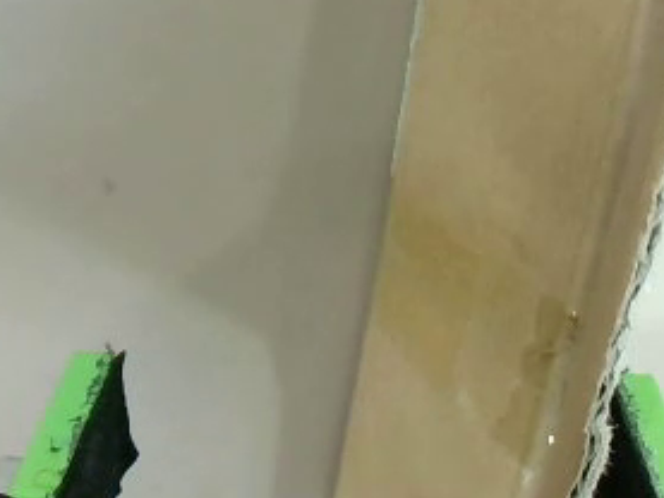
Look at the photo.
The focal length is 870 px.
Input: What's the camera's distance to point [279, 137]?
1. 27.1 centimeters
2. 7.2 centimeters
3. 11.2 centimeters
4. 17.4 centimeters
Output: 1
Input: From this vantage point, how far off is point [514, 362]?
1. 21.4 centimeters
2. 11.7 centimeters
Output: 1
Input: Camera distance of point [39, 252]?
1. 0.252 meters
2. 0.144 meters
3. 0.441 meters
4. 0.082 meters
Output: 1
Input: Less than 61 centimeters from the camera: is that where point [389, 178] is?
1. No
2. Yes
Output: 2
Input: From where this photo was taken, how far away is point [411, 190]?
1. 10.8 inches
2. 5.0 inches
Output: 1
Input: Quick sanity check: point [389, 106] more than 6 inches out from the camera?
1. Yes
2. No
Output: 1
